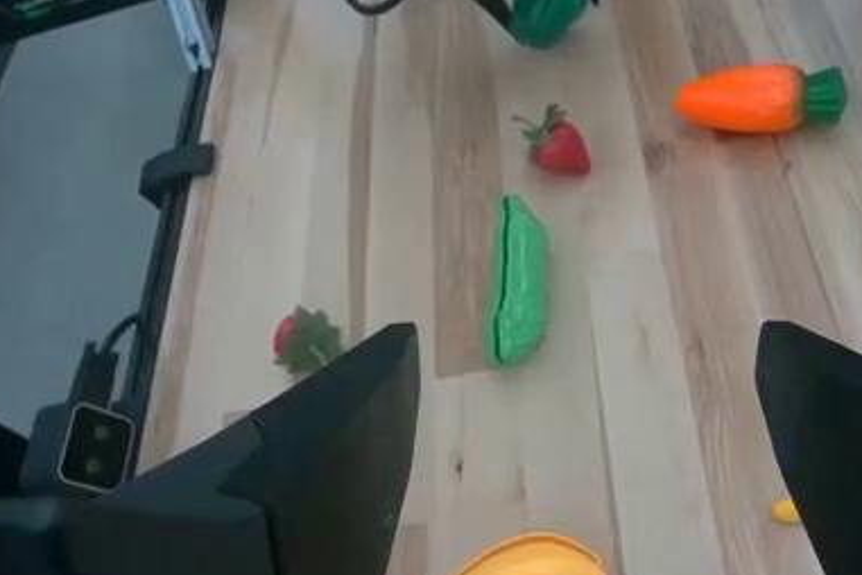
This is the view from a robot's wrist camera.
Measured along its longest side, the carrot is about 9 centimetres.
